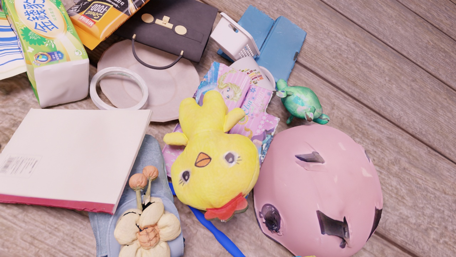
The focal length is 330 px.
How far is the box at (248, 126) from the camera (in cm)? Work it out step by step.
Edges: (231, 67), (168, 177)
Actual size ≈ 21.7 cm
Apparent size = √((231 − 168)² + (177 − 67)²) = 127 px
Depth = focal length × actual size ÷ apparent size = 330 × 21.7 ÷ 127 = 56.4 cm
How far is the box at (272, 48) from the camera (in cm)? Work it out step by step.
Edges: (238, 20), (296, 60)
Actual size ≈ 17.0 cm
Apparent size = √((296 − 238)² + (60 − 20)²) = 70 px
Depth = focal length × actual size ÷ apparent size = 330 × 17.0 ÷ 70 = 80.1 cm
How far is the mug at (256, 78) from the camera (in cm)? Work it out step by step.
Edges: (233, 62), (275, 94)
Actual size ≈ 11.0 cm
Apparent size = √((275 − 233)² + (94 − 62)²) = 53 px
Depth = focal length × actual size ÷ apparent size = 330 × 11.0 ÷ 53 = 68.5 cm
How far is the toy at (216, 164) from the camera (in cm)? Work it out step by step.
Edges: (211, 90), (211, 220)
Actual size ≈ 19.2 cm
Apparent size = 220 − 90 = 130 px
Depth = focal length × actual size ÷ apparent size = 330 × 19.2 ÷ 130 = 48.7 cm
